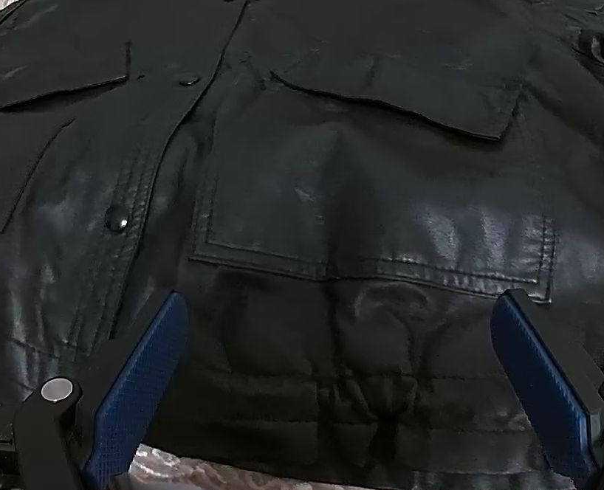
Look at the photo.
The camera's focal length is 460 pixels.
Looking at the point at (265, 418) and the point at (61, 92), what sits nearer the lens is the point at (265, 418).
In camera coordinates, the point at (337, 132) has a depth of 0.23m.
The z-distance from the camera to the point at (234, 304) is 0.20m.
The point at (103, 374) and the point at (205, 278) differ in depth, and the closer of them is the point at (103, 374).
The distance from the camera to the point at (288, 446) is 0.17m.
From the point at (337, 132) to the point at (103, 374) it is 0.18m.
In the real scene, the point at (61, 92) and the point at (288, 446) are separated by 0.29m, point to point.
